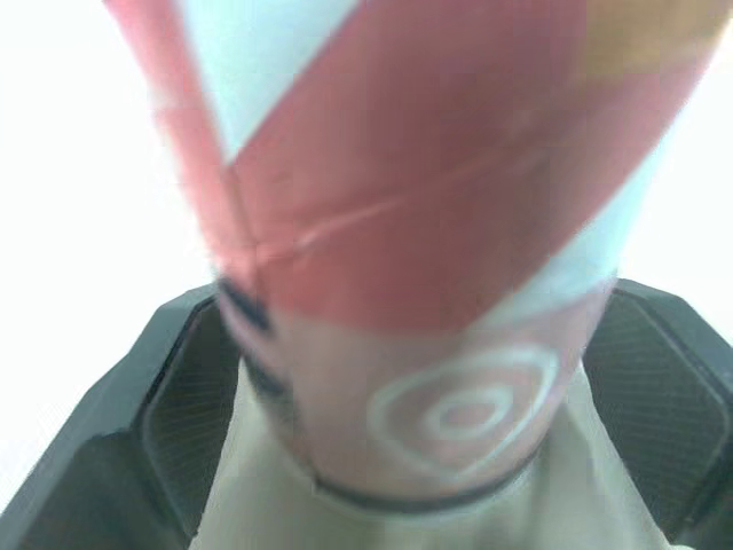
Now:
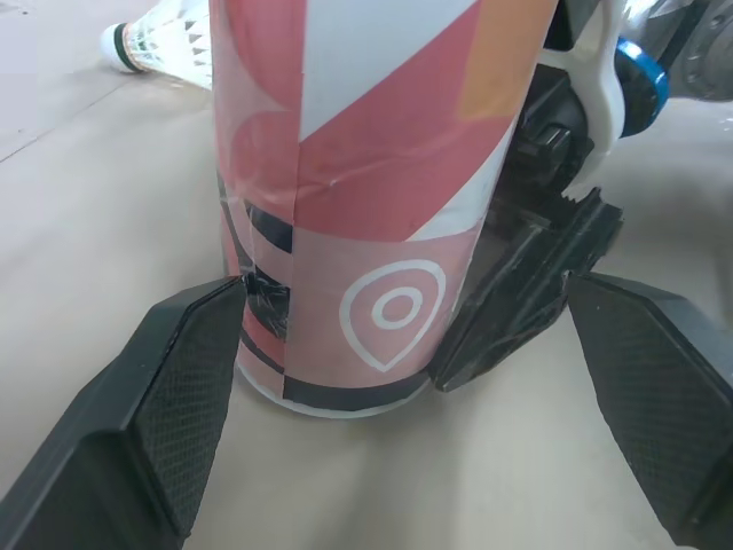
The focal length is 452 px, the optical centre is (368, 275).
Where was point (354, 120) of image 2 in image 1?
moved
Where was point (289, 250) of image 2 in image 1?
moved
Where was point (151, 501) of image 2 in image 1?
on the gripper
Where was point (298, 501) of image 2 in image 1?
out of view
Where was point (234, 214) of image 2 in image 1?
moved
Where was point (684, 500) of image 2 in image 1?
on the gripper
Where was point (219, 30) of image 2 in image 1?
moved
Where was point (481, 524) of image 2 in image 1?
out of view
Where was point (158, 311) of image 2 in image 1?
on the gripper
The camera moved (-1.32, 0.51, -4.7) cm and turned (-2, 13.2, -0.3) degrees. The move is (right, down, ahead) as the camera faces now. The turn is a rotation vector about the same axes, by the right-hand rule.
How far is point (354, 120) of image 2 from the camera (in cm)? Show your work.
Match in image 1: it moved, so can't triangulate
Estimated depth: about 7.3 cm
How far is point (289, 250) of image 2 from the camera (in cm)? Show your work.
Match in image 1: it moved, so can't triangulate
Estimated depth: about 9.0 cm
